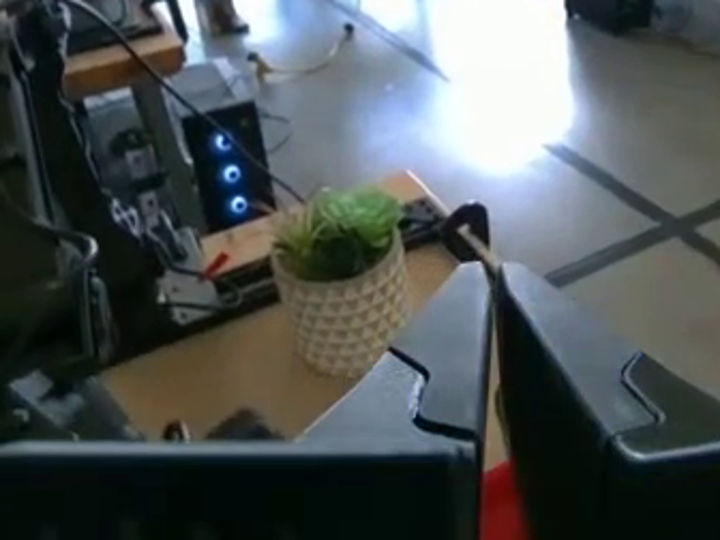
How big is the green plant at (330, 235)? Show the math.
Actual size ≈ 11.7 cm
Opposite edges: (274, 239), (394, 232)
Size in pixels = √((394 − 274)² + (239 − 232)²) = 120 px
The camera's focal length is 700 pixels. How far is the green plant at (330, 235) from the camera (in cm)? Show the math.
Distance from the camera = focal length × actual size ÷ size in pixels = 700 × 11.7 ÷ 120 = 68.2 cm
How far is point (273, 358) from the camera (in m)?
0.764
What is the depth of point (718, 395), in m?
1.730
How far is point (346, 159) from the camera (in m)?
3.033
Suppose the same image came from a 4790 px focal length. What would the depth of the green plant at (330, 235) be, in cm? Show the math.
Distance from the camera = focal length × actual size ÷ size in pixels = 4790 × 11.7 ÷ 120 = 467.0 cm
